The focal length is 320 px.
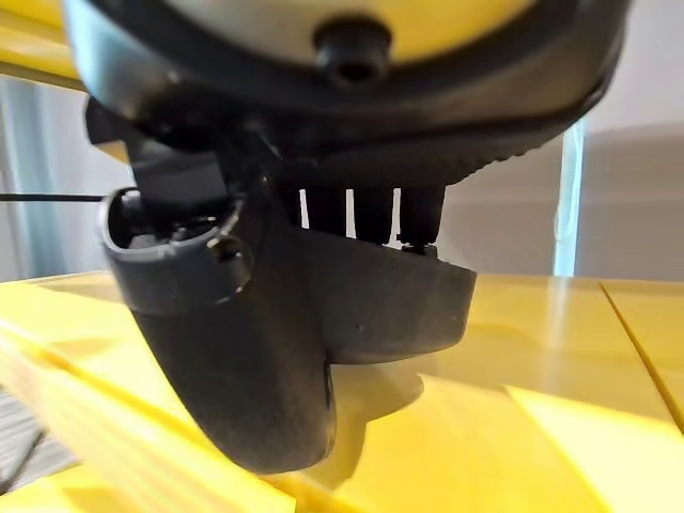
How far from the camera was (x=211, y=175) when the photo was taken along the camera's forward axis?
6.0 cm

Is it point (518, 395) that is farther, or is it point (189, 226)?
point (518, 395)

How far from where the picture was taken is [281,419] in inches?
2.87

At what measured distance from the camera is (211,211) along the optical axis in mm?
62

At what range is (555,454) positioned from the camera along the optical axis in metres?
0.111

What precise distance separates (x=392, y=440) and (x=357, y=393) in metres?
0.027

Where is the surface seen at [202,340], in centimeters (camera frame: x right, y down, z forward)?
(-2.7, 1.4, 6.2)

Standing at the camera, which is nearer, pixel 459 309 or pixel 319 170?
pixel 319 170

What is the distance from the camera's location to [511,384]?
0.481 feet

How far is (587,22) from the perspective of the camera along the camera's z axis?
0.046m

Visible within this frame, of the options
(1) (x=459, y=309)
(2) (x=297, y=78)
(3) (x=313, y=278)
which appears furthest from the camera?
(1) (x=459, y=309)

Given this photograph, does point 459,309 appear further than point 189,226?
Yes

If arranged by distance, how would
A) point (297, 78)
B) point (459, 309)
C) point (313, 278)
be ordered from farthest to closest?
point (459, 309), point (313, 278), point (297, 78)

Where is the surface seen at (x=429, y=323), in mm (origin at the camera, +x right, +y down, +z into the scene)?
(28, 18, 105)

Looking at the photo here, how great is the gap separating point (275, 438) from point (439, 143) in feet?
0.238

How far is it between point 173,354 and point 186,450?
82 millimetres

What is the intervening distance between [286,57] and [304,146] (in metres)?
0.015

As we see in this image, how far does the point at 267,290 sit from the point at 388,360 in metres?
0.056

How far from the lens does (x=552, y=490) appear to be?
3.95 inches

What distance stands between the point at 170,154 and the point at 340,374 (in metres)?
0.118

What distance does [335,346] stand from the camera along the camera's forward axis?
85mm

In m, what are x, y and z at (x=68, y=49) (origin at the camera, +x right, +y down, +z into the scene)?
(-0.312, -0.247, 0.362)

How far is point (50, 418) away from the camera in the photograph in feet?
0.626
